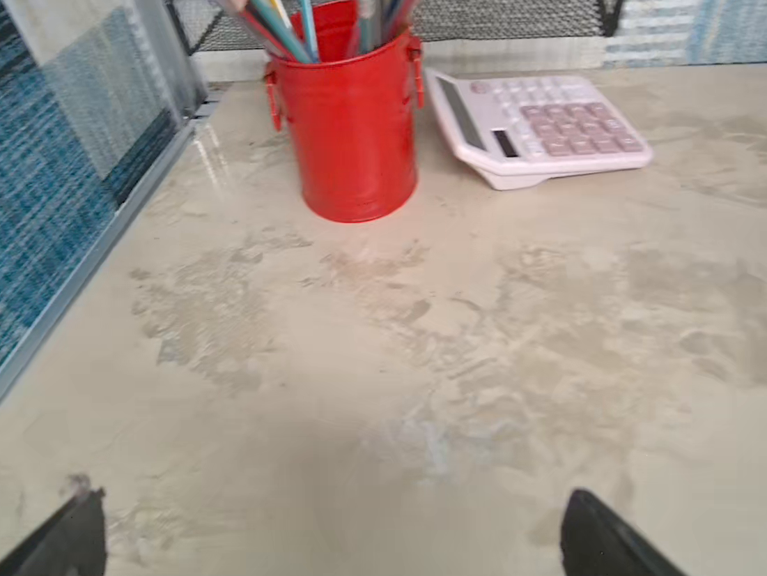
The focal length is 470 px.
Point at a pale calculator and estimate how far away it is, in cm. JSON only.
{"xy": [531, 130], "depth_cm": 34.7}
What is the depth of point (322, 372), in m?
0.26
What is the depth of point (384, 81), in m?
0.27
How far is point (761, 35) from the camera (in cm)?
38.3
